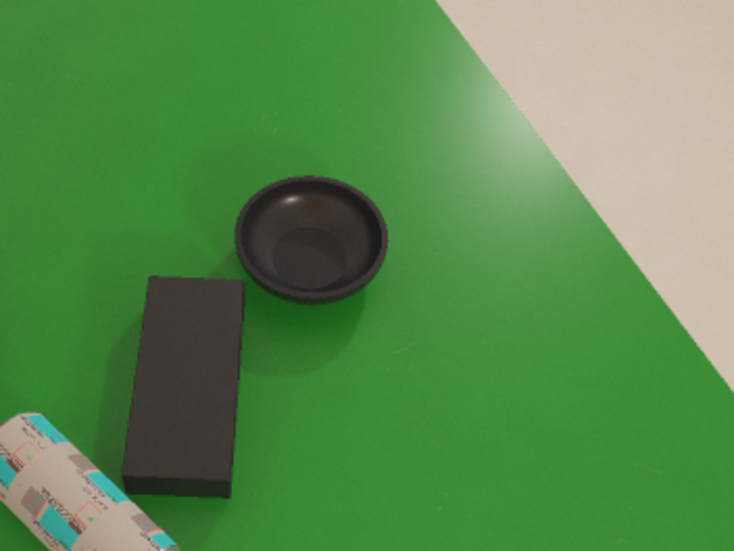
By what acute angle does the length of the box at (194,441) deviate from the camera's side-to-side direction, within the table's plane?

approx. 89°

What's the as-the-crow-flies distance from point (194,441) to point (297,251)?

approx. 18.5 cm

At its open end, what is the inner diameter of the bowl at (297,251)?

approx. 10.2 cm

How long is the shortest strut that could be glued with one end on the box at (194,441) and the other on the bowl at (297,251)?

approx. 0.7 cm

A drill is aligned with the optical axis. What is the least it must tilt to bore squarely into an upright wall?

approx. 54°

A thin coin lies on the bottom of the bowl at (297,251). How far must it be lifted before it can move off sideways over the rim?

approx. 2.8 cm

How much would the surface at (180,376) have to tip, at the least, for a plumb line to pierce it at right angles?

approx. 0°

